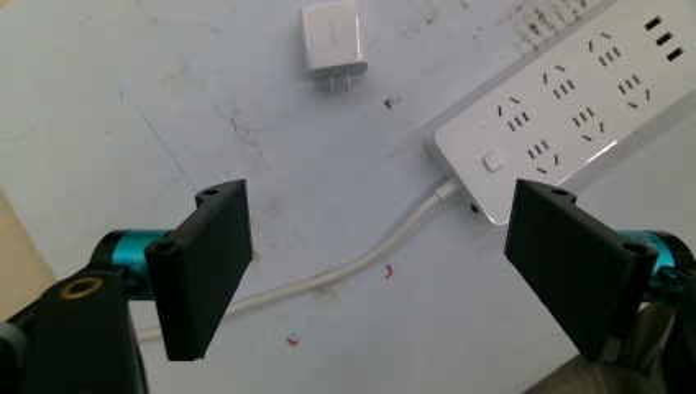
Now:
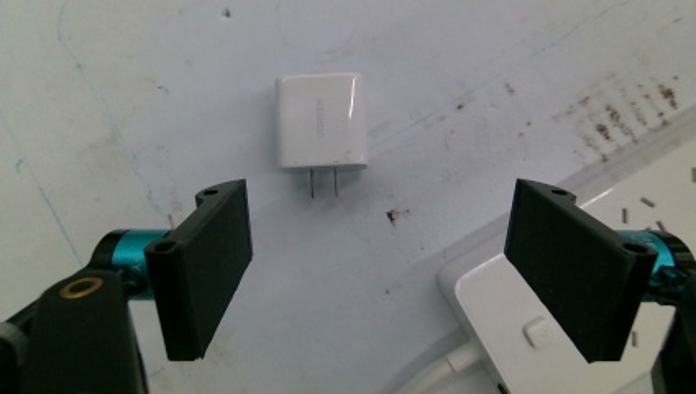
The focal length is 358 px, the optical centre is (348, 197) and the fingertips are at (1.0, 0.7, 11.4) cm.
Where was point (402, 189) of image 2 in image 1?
[394, 84]
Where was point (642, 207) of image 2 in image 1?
[556, 72]
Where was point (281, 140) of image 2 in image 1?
[306, 52]
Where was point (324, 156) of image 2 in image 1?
[337, 58]
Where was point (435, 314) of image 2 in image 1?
[425, 168]
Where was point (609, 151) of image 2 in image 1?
[539, 43]
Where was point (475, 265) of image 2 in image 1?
[447, 122]
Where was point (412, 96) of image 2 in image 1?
[395, 16]
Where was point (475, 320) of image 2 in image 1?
[450, 158]
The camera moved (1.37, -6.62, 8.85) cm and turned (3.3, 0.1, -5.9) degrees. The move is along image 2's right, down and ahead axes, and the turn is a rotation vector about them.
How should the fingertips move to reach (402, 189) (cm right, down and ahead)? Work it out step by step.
Same point in image 1: (394, 84)
Lens distortion: small
Without the rotation = (394, 84) rotated by (-3.3, -0.1, 5.9) degrees = (403, 111)
Disparity in y = 111 - 189 = -78 px
Pixels from centre = 111 - 197 = -86 px
Depth = (focal length * move down - pixels from centre * move ahead) / disparity = (358 * (-6.62) - (-86) * 8.85) / (-78) = (-2369.96 - (-761.1)) / (-78) = -1608.86 / (-78) = 20.6 cm
Right of the camera = (x - centre x) * depth / focal length = (402 - 348) * 20.6 / 358 = 3.1 cm
Down from the camera = (y - centre y) * depth / focal length = (189 - 197) * 20.6 / 358 = -0.5 cm
Offset = (right, down, depth) - fingertips = (3.1, -0.5, 20.6) - (1.0, 0.7, 11.4) = (2.1, -1.2, 9.2) cm
Between the fingers? no
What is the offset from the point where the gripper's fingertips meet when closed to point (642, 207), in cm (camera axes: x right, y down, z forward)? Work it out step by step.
Same point in image 1: (556, 72)
Lens distortion: small
Without the rotation = (556, 72) rotated by (-3.3, -0.1, 5.9) degrees = (562, 116)
Disparity in y = 116 - 207 = -91 px
Pixels from centre = 116 - 197 = -81 px
Depth = (focal length * move down - pixels from centre * move ahead) / disparity = (358 * (-6.62) - (-81) * 8.85) / (-91) = (-2369.96 - (-716.85)) / (-91) = -1653.11 / (-91) = 18.2 cm
Right of the camera ≈ 15.2 cm
Down from the camera ≈ 0.5 cm
Offset = (right, down, depth) - fingertips = (15.2, 0.5, 18.2) - (1.0, 0.7, 11.4) = (14.2, -0.2, 6.8) cm
Between the fingers? no
